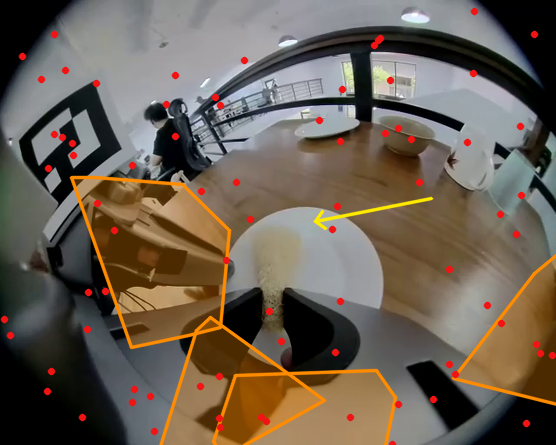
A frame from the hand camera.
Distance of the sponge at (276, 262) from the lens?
11.1 centimeters
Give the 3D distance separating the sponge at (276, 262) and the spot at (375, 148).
27.9 centimeters
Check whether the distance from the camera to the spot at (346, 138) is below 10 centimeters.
No
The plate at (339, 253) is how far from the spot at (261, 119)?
424.8 centimeters
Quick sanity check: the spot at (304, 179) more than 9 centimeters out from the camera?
Yes
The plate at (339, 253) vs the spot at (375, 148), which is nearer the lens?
The plate at (339, 253)
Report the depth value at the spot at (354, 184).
16.7 centimeters
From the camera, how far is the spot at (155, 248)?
6.2 centimeters
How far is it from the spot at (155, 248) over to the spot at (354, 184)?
21.9 centimeters
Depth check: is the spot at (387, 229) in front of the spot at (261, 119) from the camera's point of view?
Yes
